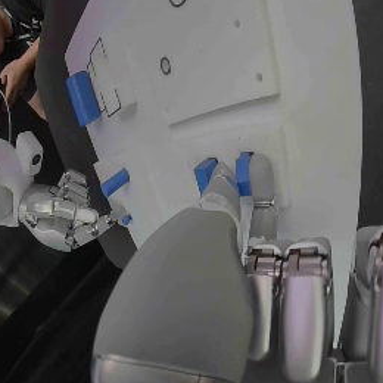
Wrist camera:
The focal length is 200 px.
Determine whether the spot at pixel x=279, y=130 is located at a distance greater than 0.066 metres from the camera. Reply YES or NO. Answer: YES
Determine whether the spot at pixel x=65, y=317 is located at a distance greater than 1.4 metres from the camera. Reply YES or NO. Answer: NO
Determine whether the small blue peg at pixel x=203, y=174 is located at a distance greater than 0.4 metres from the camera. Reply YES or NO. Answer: NO
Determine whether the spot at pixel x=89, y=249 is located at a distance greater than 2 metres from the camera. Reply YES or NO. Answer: NO
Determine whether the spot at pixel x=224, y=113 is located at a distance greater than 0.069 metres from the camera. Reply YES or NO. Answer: YES
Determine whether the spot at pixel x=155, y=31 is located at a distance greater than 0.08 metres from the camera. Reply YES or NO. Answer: YES
